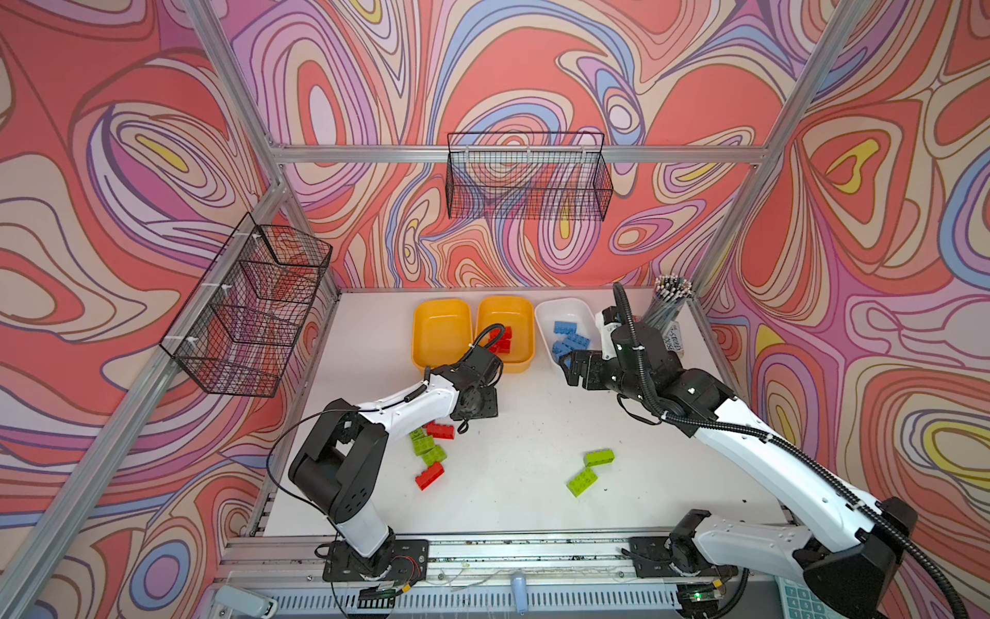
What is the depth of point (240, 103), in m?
0.818
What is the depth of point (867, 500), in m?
0.410
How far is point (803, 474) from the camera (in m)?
0.430
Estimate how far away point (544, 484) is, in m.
0.847
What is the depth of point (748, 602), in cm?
70.3
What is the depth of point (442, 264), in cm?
121.5
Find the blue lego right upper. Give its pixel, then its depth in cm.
(560, 326), 110.9 cm
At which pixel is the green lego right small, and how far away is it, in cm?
(605, 456), 86.9 cm
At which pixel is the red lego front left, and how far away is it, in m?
(428, 477), 0.825 m
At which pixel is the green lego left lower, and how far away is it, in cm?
(436, 455), 86.6 cm
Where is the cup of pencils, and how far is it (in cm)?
(672, 291), 96.6 cm
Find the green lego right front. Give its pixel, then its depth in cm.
(579, 486), 83.0 cm
